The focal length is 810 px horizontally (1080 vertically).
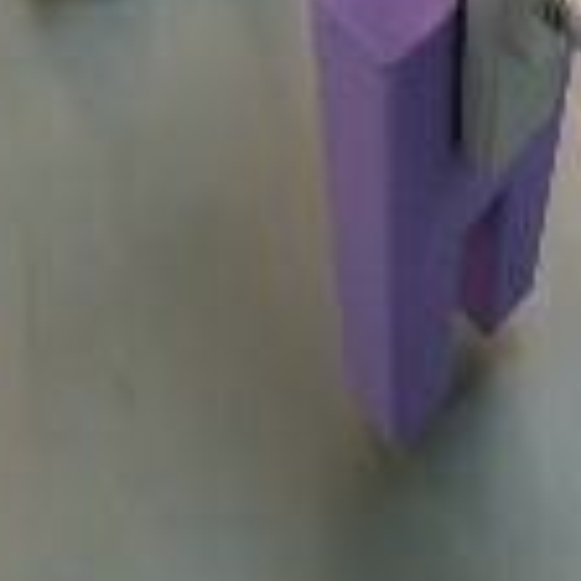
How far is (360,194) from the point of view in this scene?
0.151m

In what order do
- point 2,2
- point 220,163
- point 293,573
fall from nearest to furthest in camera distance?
point 293,573 < point 220,163 < point 2,2

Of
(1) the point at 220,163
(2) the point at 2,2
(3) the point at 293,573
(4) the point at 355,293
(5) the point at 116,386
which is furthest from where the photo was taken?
(2) the point at 2,2

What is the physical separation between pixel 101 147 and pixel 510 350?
138 millimetres

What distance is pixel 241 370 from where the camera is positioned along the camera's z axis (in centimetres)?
23.1

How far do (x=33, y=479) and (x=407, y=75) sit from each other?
14.5 cm

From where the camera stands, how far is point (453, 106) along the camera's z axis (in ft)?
0.464

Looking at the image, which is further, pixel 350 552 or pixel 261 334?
pixel 261 334

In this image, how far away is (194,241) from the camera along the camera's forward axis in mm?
250

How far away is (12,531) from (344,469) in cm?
8.5

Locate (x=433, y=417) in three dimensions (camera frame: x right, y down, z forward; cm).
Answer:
(3.9, 2.6, 21.9)

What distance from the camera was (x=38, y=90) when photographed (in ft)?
0.921

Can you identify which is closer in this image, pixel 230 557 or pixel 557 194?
pixel 230 557

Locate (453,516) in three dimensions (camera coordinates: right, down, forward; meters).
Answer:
(0.042, 0.044, 0.208)

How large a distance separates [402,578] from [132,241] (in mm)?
111

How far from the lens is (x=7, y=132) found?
0.903 ft

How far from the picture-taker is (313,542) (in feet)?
0.689

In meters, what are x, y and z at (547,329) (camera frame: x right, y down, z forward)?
(0.074, 0.009, 0.225)

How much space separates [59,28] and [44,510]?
13.2 cm

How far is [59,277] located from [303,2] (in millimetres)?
109

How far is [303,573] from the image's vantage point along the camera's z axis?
0.679ft

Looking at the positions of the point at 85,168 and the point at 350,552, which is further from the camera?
the point at 85,168

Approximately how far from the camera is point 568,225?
23.8 cm
